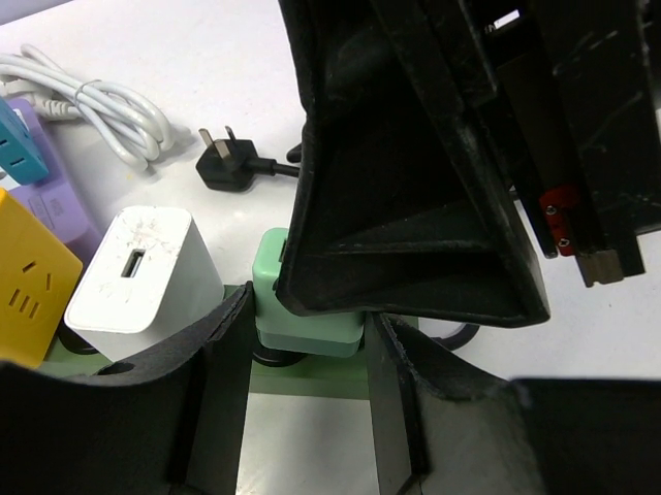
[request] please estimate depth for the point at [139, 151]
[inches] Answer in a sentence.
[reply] I'd say 11.2in.
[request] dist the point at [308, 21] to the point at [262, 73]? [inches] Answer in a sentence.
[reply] My estimate is 12.8in.
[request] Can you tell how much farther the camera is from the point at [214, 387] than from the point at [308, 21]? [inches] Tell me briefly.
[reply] Around 1.1in, I think.
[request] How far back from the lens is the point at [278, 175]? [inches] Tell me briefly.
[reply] Roughly 11.4in.
